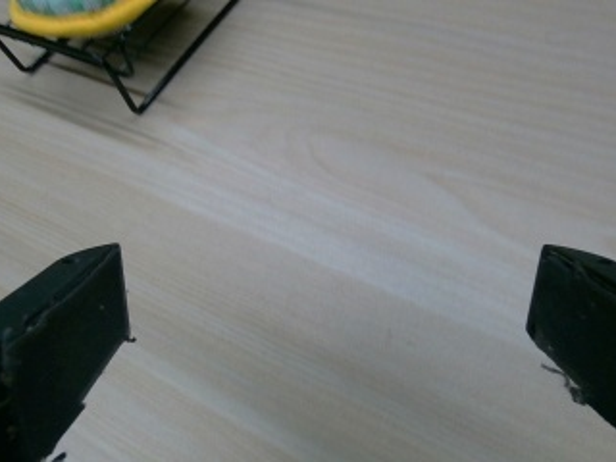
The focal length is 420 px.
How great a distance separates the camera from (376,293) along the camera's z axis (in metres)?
0.197

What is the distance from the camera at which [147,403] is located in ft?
0.598

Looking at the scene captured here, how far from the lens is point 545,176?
21.9cm

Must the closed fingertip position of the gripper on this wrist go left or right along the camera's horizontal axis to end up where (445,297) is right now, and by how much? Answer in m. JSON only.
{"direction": "right", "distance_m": 0.059}

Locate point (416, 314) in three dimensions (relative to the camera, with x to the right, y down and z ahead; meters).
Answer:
(0.049, 0.038, 0.191)

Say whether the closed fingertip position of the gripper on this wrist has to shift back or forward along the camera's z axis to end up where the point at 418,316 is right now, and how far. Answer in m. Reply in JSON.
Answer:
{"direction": "forward", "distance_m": 0.078}

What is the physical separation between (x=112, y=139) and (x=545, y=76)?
26.4 centimetres

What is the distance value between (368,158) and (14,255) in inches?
8.03

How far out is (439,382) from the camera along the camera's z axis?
0.581ft

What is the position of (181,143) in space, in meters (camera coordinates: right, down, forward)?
(-0.077, -0.053, 0.251)

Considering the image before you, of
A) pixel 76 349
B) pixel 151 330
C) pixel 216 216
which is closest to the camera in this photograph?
pixel 76 349

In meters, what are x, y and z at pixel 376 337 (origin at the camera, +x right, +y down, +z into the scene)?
(0.030, 0.047, 0.187)

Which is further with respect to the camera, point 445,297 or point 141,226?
point 141,226

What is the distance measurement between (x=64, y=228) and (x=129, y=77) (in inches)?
4.61

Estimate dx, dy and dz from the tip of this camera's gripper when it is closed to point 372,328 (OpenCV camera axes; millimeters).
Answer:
(25, 37, 77)

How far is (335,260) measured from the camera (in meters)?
0.206

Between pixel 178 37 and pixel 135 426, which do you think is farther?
pixel 178 37

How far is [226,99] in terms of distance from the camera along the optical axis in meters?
0.264

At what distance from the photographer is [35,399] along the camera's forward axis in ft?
0.193

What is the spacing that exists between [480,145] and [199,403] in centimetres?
19.3

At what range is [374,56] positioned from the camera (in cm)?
27.0

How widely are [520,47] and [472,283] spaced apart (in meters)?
0.163

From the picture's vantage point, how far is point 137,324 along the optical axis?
0.654ft

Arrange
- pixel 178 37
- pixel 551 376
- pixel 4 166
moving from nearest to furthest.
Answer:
pixel 551 376 → pixel 4 166 → pixel 178 37

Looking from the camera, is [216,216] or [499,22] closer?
[216,216]

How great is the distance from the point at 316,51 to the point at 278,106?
5.3cm

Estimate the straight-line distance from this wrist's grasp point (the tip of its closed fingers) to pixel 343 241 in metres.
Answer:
0.099
